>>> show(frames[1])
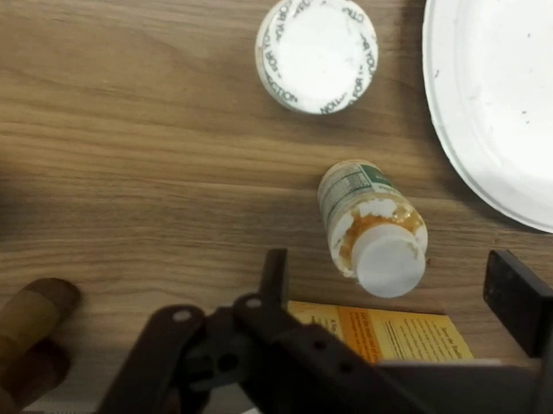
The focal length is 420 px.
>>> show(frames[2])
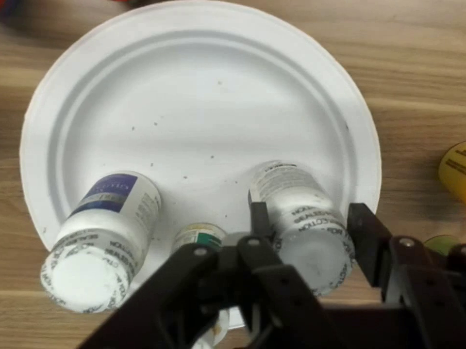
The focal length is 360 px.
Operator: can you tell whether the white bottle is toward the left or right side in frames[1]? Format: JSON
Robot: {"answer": "right"}
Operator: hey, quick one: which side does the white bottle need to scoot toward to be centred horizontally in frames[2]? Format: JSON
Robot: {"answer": "right"}
